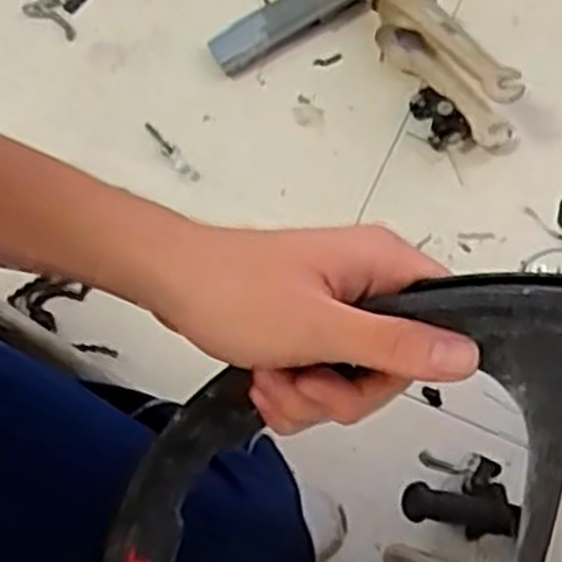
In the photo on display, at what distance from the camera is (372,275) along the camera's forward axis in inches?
13.02

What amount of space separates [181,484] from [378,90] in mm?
787

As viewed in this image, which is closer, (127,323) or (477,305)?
(477,305)

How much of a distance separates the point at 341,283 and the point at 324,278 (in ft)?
0.033

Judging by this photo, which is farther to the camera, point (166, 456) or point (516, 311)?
point (166, 456)

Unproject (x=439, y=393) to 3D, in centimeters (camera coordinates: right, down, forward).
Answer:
(17.6, 12.4, 97.7)

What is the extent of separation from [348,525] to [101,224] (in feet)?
2.169

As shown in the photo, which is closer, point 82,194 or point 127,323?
point 82,194

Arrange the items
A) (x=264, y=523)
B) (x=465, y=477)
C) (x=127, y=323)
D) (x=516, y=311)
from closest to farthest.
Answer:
(x=516, y=311)
(x=264, y=523)
(x=465, y=477)
(x=127, y=323)

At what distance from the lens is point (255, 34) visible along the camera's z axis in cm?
113.8

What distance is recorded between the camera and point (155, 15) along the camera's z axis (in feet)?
3.832

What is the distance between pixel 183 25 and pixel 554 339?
0.958m

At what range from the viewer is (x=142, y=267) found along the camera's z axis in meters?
0.330

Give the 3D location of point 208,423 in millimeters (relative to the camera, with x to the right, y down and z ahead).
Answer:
(-31, 60, 379)

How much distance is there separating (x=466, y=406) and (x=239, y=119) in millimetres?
464

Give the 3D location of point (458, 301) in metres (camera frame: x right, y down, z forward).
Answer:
(0.062, 0.007, 0.304)

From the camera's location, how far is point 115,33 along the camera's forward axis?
46.21 inches

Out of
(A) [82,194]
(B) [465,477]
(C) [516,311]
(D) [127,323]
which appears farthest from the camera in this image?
(D) [127,323]

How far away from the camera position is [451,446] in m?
0.942

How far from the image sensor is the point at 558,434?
308mm

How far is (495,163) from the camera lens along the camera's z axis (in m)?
1.093

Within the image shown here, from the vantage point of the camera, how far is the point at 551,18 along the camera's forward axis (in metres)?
1.160

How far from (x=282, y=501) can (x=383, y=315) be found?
21.9 cm
